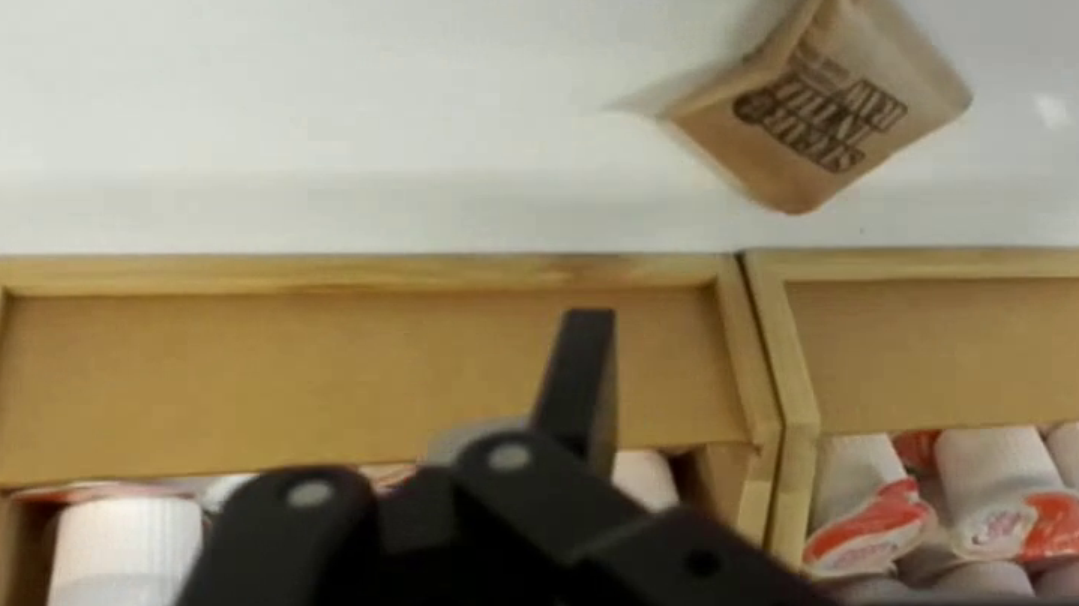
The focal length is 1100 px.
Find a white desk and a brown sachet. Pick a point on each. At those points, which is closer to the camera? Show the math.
White desk: at (227, 54), depth ~ 19.7 cm
Brown sachet: at (826, 102), depth ~ 22.1 cm
Depths: 19.7 < 22.1
Closer to the camera: white desk
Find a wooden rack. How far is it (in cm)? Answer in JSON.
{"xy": [1022, 356], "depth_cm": 27.3}
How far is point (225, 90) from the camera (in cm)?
20.3
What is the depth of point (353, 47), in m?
0.201
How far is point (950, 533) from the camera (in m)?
0.271
